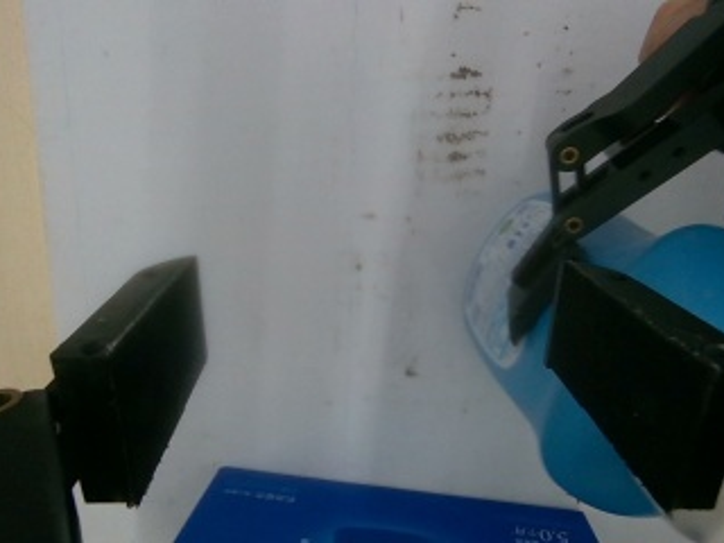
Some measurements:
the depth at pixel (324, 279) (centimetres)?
31 centimetres
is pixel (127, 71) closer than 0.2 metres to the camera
no
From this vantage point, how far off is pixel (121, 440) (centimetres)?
7 centimetres
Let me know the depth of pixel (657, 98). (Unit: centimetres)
12 centimetres
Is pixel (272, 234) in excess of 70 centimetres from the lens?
no
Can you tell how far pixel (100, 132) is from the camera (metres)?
0.29 metres
